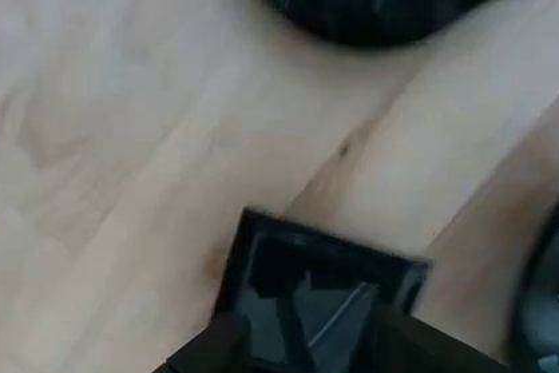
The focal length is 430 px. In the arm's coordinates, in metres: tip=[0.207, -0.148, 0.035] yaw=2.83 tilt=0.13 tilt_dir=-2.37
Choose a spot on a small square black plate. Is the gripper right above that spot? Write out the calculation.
Small square black plate: pixel (306, 281)
Where the gripper would land: (293, 284)
Offset right in the image ≈ 0.004 m
Offset up in the image ≈ 0.000 m
Image right, in the arm's axes = (cos(yaw), sin(yaw)) = (cos(2.83), sin(2.83)) = (-0.952, 0.307)
Image up, in the arm's axes = (-sin(yaw), cos(yaw)) = (-0.307, -0.952)
Move = offset right × image right + offset up × image up = 0.004 × (-0.952, 0.307) + 0.000 × (-0.307, -0.952) = (-0.004, 0.001) m
New position = tip + move = (0.207, -0.148) + (-0.004, 0.001) = (0.203, -0.147) m
Length of the move = √((-0.004)² + 0.001²) = 0.004 m
Lined up (within 0.02 m)? 0.004 < 0.02, so yes
